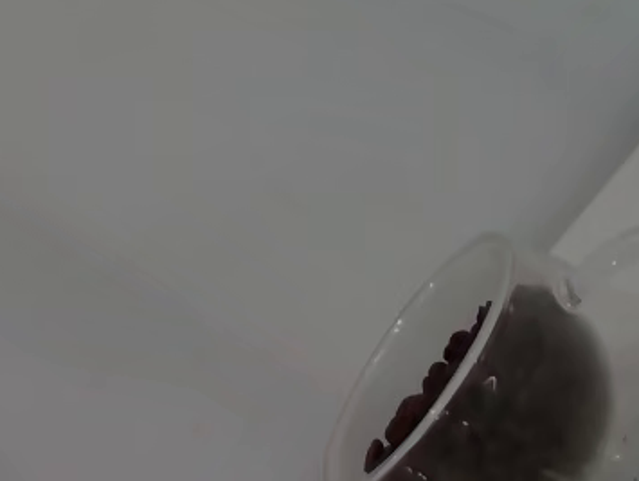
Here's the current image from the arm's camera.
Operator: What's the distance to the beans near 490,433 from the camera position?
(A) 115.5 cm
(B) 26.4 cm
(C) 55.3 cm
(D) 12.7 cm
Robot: (B)
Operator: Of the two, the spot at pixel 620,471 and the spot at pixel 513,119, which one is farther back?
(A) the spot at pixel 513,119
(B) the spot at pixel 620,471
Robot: (A)
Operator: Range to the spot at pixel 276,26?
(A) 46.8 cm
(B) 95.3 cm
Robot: (A)
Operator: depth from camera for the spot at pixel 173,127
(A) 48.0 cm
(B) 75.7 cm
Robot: (A)
